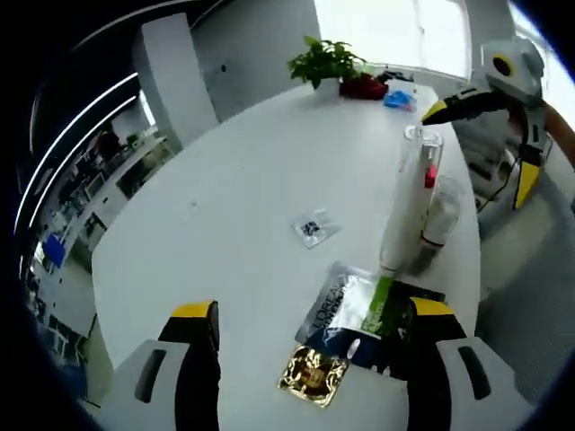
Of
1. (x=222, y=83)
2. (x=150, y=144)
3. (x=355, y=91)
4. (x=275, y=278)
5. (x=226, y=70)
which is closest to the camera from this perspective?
(x=275, y=278)

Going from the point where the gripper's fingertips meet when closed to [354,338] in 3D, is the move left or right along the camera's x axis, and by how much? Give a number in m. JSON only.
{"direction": "right", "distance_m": 0.057}

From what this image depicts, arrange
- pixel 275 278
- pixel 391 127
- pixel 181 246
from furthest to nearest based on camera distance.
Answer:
pixel 391 127 > pixel 181 246 > pixel 275 278

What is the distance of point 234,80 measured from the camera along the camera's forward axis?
6.982 ft

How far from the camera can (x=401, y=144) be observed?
42.8 cm

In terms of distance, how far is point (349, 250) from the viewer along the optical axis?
0.853ft

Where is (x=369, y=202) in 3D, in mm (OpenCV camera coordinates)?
(110, -32, 313)

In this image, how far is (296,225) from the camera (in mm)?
309

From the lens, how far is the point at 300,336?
19.3 cm

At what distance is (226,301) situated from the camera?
0.790 feet

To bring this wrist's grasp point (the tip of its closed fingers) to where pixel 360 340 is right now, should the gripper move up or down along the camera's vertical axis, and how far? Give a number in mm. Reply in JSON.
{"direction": "down", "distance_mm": 82}

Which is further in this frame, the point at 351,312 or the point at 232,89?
the point at 232,89

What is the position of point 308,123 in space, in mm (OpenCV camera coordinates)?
(11, -347, 613)

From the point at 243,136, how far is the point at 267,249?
55.8 centimetres

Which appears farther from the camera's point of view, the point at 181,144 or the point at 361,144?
the point at 181,144

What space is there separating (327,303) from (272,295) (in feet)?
0.241

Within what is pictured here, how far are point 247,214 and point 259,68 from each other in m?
2.658

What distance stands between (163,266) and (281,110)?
831mm

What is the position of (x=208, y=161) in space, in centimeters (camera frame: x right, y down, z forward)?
(-33.8, -21.0, 58.0)

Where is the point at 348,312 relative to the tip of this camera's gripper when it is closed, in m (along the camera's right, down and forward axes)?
(0.053, 0.056, 0.078)

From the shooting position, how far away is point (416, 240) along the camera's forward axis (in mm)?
162

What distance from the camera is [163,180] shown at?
60.3cm

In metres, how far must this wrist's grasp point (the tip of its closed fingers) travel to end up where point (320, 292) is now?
0.111

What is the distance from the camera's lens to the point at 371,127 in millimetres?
515

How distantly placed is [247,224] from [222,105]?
3.175m

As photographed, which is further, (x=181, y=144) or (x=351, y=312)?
(x=181, y=144)

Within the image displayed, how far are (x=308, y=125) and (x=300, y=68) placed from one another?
43.1cm
